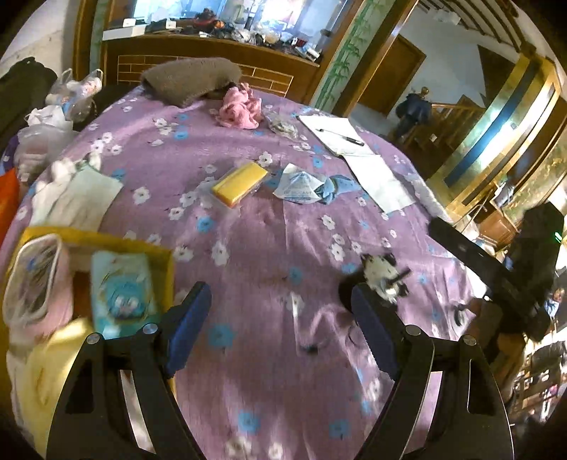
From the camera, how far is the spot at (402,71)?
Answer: Approximately 2.985m.
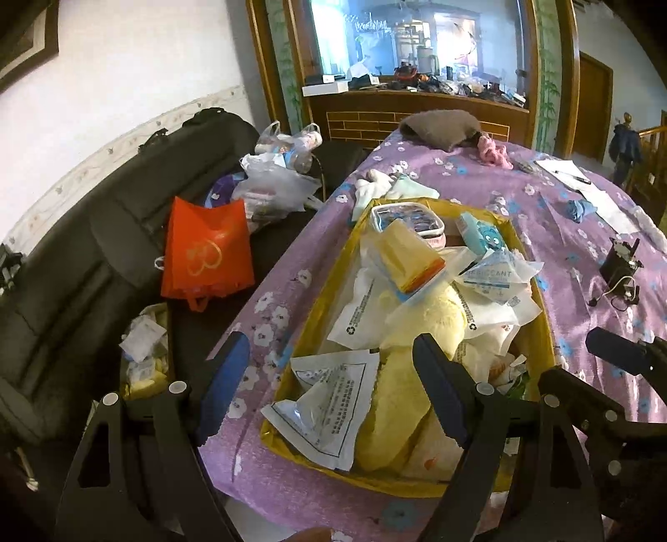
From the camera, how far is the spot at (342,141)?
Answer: Approximately 1.265m.
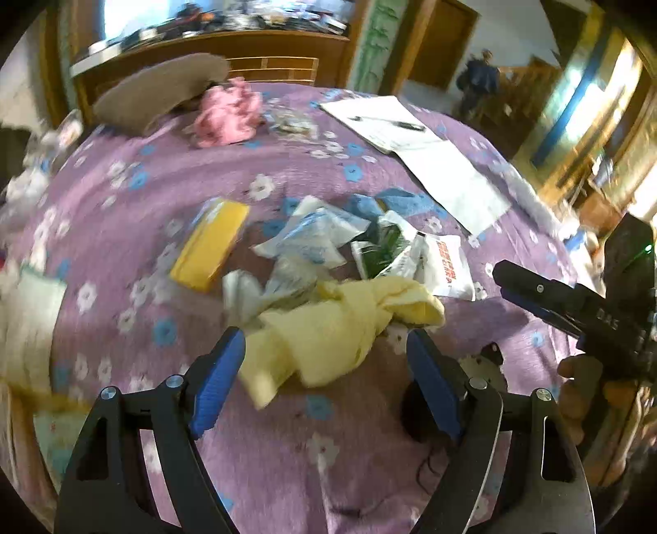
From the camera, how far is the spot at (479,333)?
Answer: Approximately 0.191m.
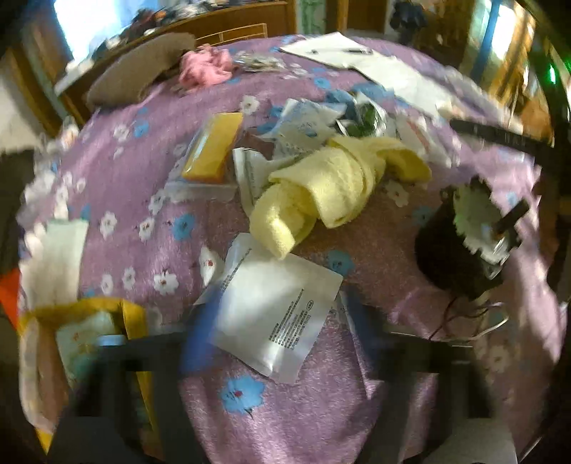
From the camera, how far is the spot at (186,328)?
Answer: Approximately 0.077m.
